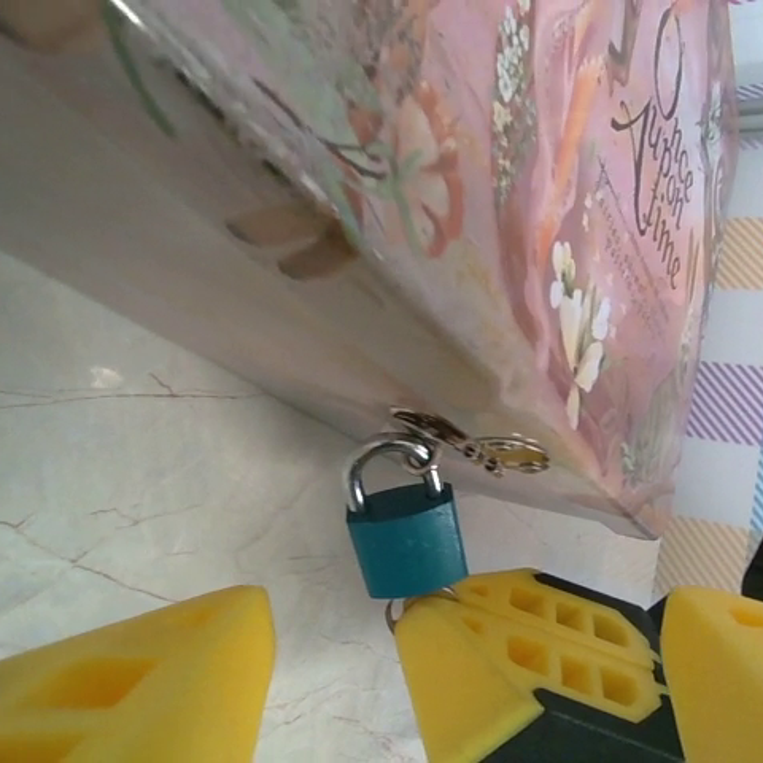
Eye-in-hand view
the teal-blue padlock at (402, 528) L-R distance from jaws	left by 1.4 centimetres
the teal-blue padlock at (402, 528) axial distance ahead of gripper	4.2 centimetres
